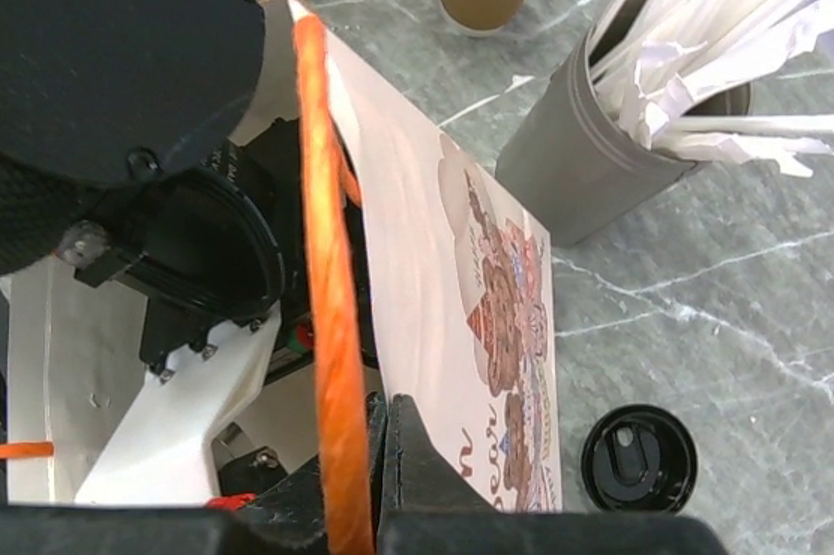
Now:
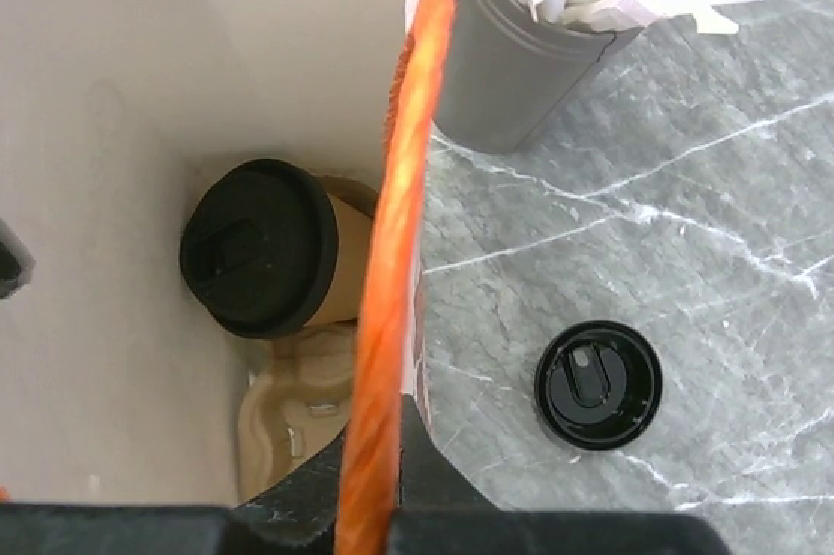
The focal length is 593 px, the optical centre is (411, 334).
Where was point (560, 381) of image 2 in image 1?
[603, 459]
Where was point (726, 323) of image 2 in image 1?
[753, 419]
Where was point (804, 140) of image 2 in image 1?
[824, 262]
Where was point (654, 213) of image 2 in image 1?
[693, 313]
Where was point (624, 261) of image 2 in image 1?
[665, 353]
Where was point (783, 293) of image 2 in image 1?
[804, 396]
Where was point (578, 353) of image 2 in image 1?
[621, 433]
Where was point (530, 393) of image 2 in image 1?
[575, 468]
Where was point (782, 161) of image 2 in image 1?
[804, 278]
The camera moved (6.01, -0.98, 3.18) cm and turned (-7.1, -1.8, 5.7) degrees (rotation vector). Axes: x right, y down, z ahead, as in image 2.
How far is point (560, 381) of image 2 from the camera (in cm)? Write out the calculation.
Match in image 1: (603, 459)
Lens distortion: small
With the camera's turn undone = (603, 459) rotated by (7.1, 1.8, -5.7) degrees = (628, 365)
Disparity in x = 628 − 560 = 68 px
Pixels from centre = 628 − 411 = 217 px
Depth = (focal length × move right − pixels from centre × move ahead) ÷ disparity = (593 × 6.01 − 217 × 3.18) ÷ 68 = (3563.93 − 690.06) ÷ 68 = 2873.87 ÷ 68 = 42.3 cm
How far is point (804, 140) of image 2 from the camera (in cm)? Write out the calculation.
Match in image 1: (824, 262)
Lens distortion: small
With the camera's turn undone = (824, 262) rotated by (7.1, 1.8, -5.7) degrees = (851, 139)
Disparity in x = 851 − 804 = 47 px
Pixels from centre = 851 − 411 = 440 px
Depth = (focal length × move right − pixels from centre × move ahead) ÷ disparity = (593 × 6.01 − 440 × 3.18) ÷ 47 = (3563.93 − 1399.2) ÷ 47 = 2164.73 ÷ 47 = 46.1 cm
